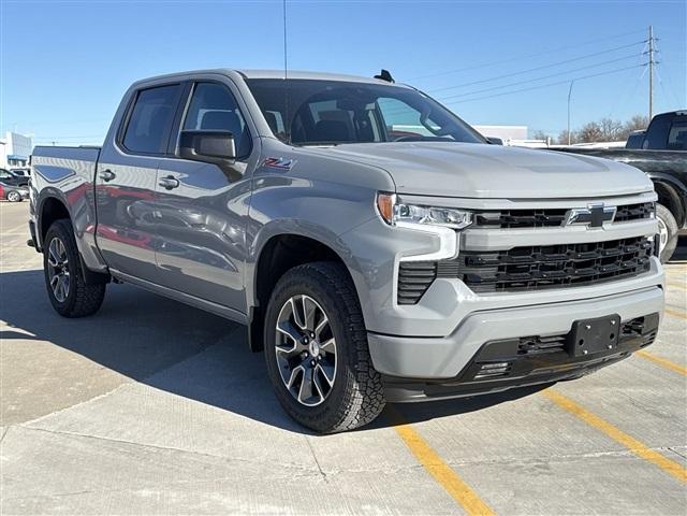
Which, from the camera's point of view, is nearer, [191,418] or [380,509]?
[380,509]

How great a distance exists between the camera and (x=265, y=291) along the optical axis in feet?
14.1

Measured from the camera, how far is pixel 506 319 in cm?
332

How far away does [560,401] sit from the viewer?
449cm

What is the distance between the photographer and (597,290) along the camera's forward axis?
3633 millimetres

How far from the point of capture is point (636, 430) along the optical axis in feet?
13.2

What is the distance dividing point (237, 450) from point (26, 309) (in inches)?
175

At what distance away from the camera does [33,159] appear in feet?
23.5

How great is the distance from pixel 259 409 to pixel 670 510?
2.29 m

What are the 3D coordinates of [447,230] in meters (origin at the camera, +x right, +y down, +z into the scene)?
(0.48, -0.13, 3.34)

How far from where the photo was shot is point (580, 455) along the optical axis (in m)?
3.69

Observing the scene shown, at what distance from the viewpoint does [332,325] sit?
12.0ft

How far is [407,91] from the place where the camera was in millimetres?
5566

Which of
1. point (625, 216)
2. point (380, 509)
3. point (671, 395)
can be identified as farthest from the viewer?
point (671, 395)

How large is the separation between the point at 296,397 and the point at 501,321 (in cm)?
129

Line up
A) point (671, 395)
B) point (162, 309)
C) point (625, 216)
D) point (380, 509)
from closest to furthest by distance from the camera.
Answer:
1. point (380, 509)
2. point (625, 216)
3. point (671, 395)
4. point (162, 309)

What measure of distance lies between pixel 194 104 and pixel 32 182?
2.86 meters

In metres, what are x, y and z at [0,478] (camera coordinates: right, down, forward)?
(-1.62, 1.04, 3.42)

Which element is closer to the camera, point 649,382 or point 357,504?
point 357,504

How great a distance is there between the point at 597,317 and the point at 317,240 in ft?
4.73

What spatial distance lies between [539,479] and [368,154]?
1.84 metres

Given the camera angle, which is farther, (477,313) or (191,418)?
(191,418)

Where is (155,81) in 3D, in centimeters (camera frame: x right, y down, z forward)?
(-148, -139, 570)
